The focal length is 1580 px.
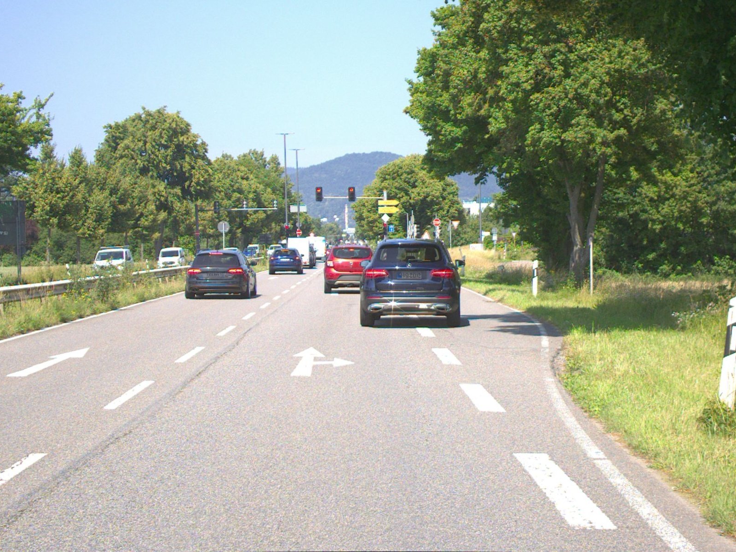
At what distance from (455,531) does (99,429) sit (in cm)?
529

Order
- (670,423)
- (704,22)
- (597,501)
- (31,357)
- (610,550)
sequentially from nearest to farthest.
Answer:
(610,550) → (597,501) → (670,423) → (31,357) → (704,22)

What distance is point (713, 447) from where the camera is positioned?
1141 centimetres

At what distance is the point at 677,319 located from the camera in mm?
28112

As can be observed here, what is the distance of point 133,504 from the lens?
9.34 m

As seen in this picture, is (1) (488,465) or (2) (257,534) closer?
(2) (257,534)

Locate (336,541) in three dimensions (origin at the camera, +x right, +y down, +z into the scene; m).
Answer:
(-0.16, 1.36, 8.13)

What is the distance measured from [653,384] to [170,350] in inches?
329

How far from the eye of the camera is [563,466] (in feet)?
36.0

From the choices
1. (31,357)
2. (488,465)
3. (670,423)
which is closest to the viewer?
(488,465)

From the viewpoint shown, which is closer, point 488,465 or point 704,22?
point 488,465

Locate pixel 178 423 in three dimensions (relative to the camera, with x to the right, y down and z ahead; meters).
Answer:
(-1.63, 1.26, 13.56)

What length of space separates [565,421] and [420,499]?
453 cm

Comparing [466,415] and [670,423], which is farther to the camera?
[466,415]

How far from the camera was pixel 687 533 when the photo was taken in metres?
8.44

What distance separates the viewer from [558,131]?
1643 inches

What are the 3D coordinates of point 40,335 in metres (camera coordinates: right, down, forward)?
(-5.65, 1.01, 27.16)

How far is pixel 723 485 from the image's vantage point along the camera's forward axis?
31.4 feet

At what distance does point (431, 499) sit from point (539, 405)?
5.92 m

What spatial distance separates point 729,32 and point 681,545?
17.6m

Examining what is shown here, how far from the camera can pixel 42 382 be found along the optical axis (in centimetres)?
1762

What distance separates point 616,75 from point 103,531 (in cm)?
3460

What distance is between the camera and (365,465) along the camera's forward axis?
10907 mm
